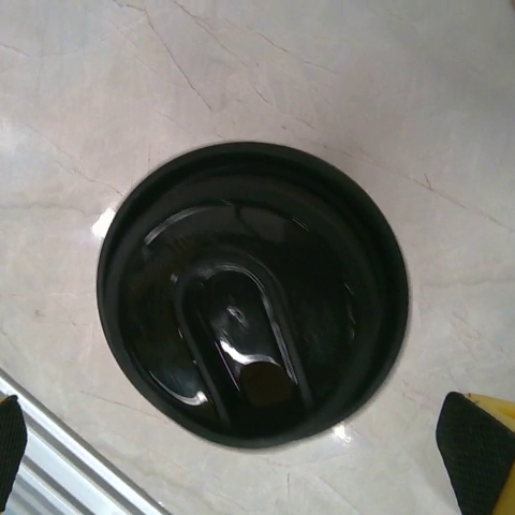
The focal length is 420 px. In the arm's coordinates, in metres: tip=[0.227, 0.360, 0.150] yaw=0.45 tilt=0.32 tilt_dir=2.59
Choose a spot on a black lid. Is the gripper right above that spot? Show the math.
Black lid: pixel (252, 292)
Going straight down, the gripper lands at: (242, 379)
Gap right in the picture ≈ 0.003 m
Gap up in the picture ≈ 0.024 m
Picture right, in the arm's axes = (cos(yaw), sin(yaw)) = (cos(0.45), sin(0.45)) = (0.900, 0.435)
Picture up, in the arm's axes = (-sin(yaw), cos(yaw)) = (-0.435, 0.900)
Move = gap right · picture right + gap up · picture up = 0.003 · (0.900, 0.435) + 0.024 · (-0.435, 0.900) = (-0.008, 0.023) m
Target = tip + move = (0.227, 0.360) + (-0.008, 0.023) = (0.219, 0.383) m
Distance to move = √((-0.008)² + 0.023²) = 0.024 m
Lined up (within 0.02 m)? 0.024 ≥ 0.02, so no
